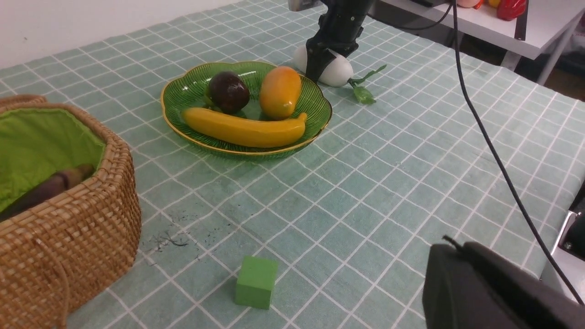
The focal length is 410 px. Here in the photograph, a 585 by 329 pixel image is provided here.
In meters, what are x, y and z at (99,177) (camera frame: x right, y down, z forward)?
(-0.161, 0.006, 0.341)

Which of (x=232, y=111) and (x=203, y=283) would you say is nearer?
(x=203, y=283)

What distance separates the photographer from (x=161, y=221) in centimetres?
46.3

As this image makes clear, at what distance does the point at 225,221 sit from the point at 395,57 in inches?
22.87

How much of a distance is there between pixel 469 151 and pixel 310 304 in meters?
0.38

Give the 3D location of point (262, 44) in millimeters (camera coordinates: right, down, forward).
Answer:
(-67, -254, 835)

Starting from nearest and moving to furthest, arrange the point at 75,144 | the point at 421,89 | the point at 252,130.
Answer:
1. the point at 75,144
2. the point at 252,130
3. the point at 421,89

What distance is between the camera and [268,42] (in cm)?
84.6

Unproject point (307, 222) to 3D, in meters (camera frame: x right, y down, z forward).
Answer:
(0.013, 0.063, 0.489)

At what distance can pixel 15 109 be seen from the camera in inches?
15.25

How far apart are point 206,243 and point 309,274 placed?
11.6cm

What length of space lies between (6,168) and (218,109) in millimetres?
278

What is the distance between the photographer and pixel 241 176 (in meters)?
0.54

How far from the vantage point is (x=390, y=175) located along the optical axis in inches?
22.55

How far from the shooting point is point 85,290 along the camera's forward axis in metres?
0.38

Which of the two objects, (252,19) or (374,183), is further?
(252,19)

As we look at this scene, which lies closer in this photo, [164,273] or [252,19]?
[164,273]

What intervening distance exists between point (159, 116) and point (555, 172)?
59.4 centimetres

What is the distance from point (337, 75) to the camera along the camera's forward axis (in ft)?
2.36

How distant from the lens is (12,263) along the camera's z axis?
30.2cm

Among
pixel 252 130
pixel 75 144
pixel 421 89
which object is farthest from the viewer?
pixel 421 89

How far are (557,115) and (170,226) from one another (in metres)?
0.71

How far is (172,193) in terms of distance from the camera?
498 mm
